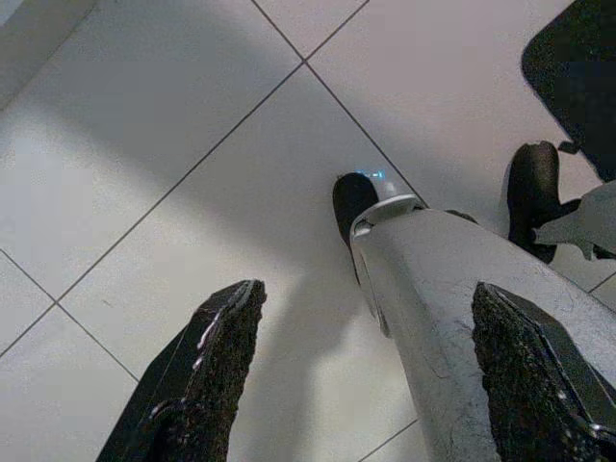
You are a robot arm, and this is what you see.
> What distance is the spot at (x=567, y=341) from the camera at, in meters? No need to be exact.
0.08 meters
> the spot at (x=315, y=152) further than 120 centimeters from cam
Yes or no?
No
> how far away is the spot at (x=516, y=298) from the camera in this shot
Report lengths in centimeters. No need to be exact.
10 centimeters
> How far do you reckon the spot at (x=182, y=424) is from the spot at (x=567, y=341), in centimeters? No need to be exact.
8 centimeters
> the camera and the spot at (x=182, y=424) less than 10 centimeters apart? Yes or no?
Yes
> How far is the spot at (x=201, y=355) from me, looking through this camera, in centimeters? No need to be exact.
8 centimeters
